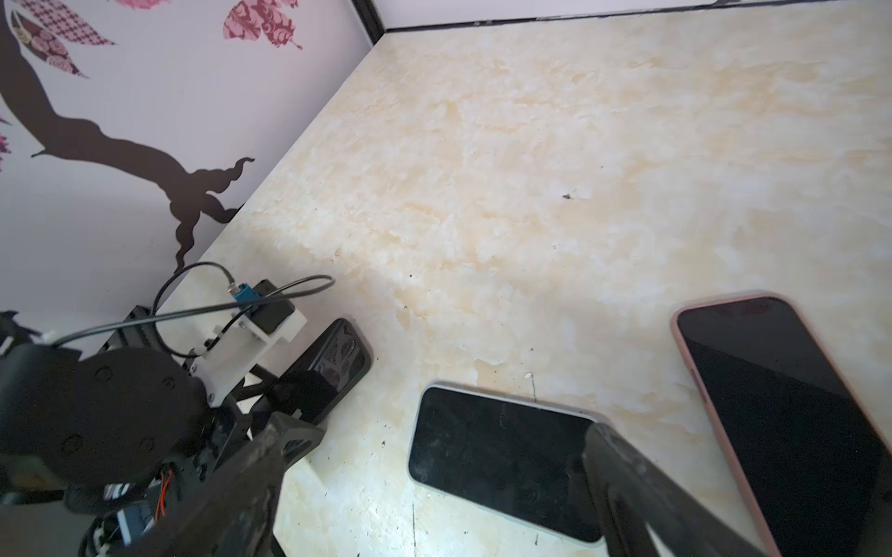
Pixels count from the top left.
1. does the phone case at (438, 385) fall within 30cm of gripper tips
yes
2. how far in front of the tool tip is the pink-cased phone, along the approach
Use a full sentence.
Projected onto the approach axis, the distance from the fingertips to the pink-cased phone comes to 6.8cm.
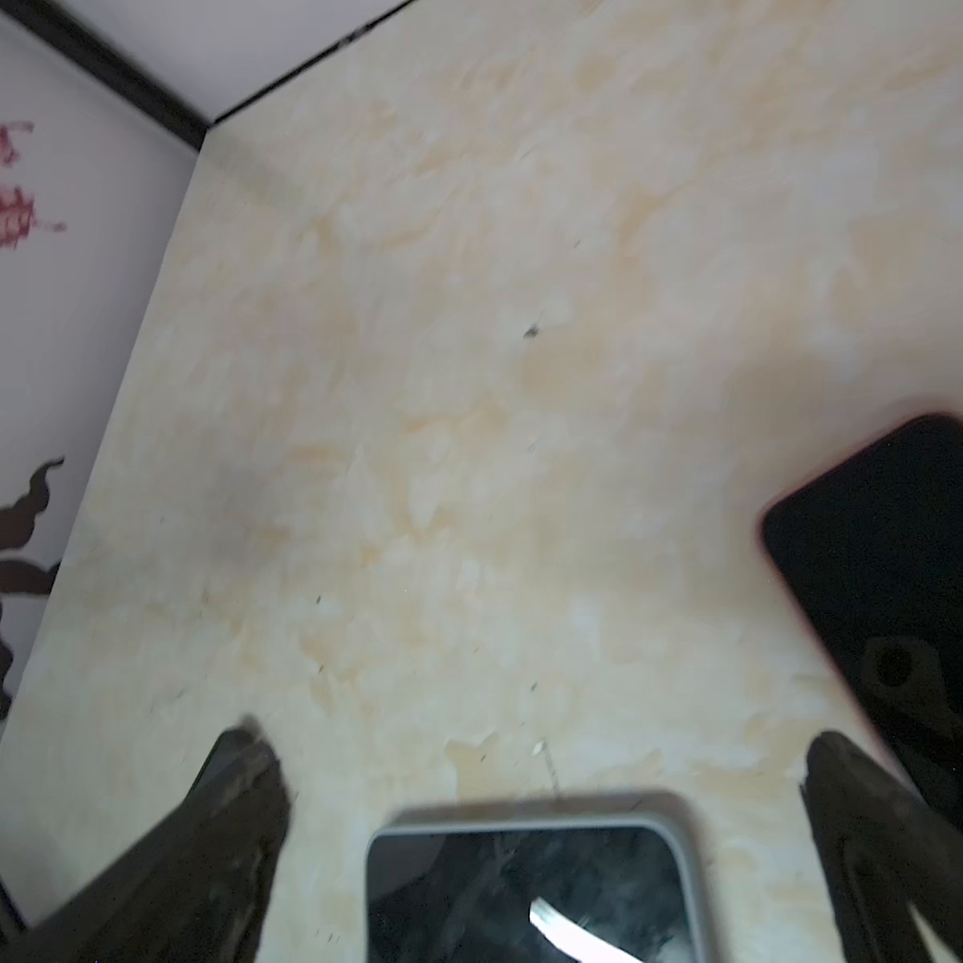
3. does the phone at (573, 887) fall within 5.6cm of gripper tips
no
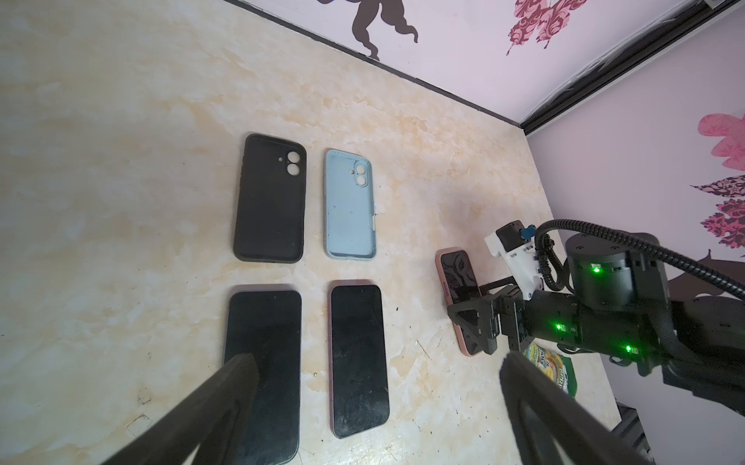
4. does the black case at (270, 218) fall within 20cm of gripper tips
no
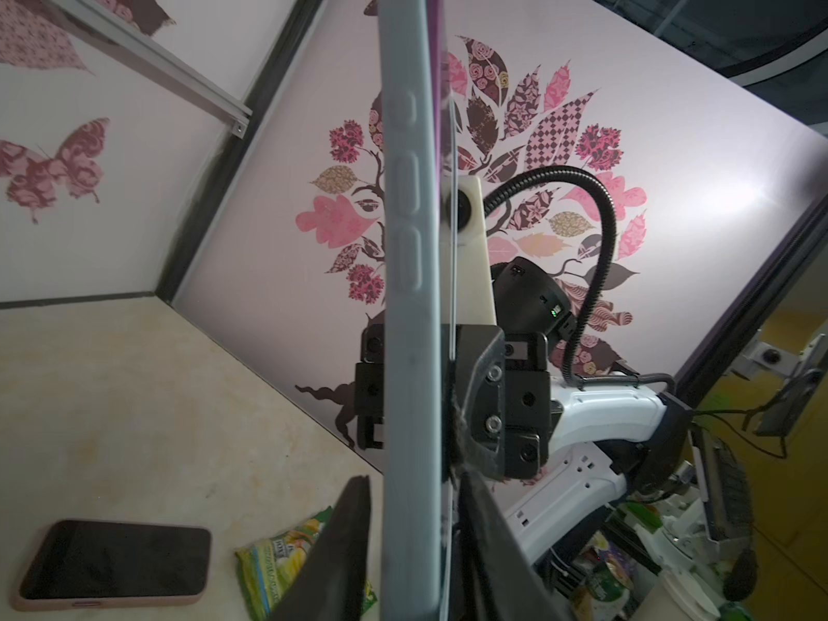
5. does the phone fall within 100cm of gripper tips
yes
